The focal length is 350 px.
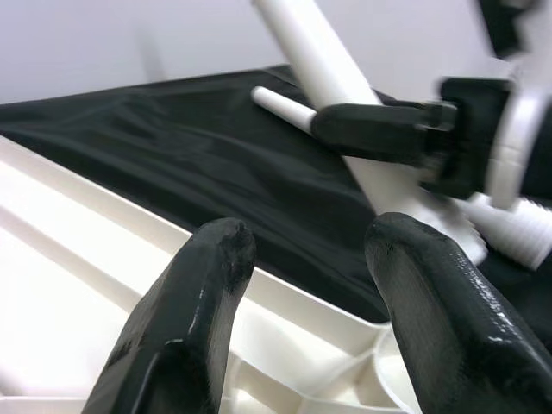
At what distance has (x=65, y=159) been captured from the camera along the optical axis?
0.37 m

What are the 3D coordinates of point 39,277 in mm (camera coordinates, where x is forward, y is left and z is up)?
(241, 166, -49)

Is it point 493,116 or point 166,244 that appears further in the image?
point 166,244

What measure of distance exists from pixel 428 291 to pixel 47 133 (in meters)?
0.46

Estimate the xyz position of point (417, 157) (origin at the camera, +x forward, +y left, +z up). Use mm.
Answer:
(148, -59, 21)

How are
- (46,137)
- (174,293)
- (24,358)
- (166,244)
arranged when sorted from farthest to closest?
1. (46,137)
2. (166,244)
3. (24,358)
4. (174,293)

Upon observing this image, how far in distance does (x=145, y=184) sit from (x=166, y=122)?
156 millimetres

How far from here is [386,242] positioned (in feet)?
0.29

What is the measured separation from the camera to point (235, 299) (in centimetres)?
8.8

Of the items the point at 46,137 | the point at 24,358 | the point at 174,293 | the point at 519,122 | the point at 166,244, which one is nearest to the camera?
the point at 174,293

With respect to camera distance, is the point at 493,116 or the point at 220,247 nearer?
the point at 220,247

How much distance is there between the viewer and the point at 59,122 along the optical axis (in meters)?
0.42

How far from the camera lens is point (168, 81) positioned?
56.6cm

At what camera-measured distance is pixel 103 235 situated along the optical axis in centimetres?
27.6

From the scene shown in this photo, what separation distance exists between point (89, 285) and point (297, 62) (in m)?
0.20

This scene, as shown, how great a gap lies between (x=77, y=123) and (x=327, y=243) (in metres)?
0.34

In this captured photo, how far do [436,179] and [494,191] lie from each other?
0.02 m

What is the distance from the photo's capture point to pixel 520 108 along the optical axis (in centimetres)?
12.6

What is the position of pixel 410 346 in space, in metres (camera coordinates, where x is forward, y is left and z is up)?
(0.073, -0.028, -0.029)

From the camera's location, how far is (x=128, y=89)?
521 mm

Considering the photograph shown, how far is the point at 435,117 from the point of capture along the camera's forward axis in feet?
0.46

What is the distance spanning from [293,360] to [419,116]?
0.510 feet

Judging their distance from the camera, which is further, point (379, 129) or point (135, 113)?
point (135, 113)
